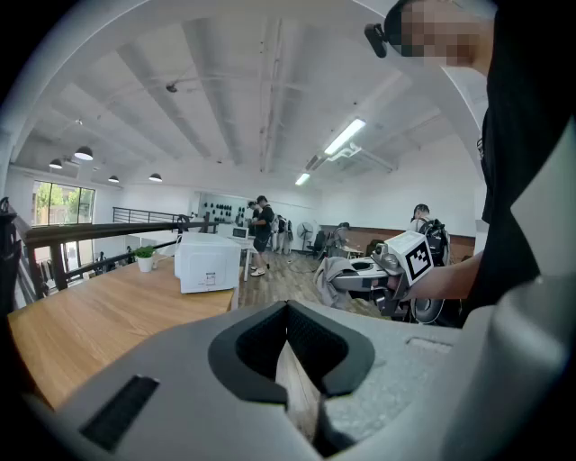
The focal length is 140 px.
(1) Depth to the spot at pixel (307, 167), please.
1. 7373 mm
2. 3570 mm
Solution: 2.
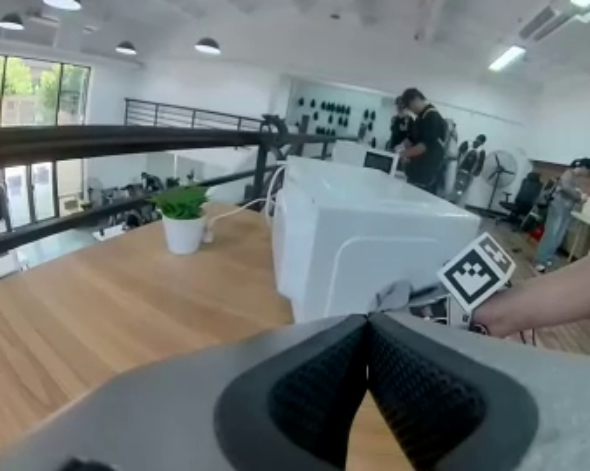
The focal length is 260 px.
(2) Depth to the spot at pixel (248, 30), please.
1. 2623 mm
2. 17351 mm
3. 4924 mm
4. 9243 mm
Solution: 3.
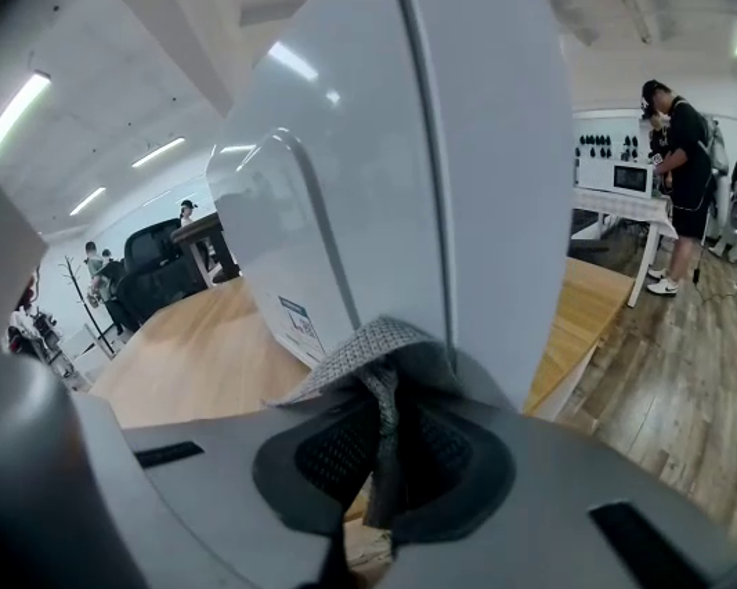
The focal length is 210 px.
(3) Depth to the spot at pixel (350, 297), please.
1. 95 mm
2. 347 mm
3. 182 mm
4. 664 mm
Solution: 1.
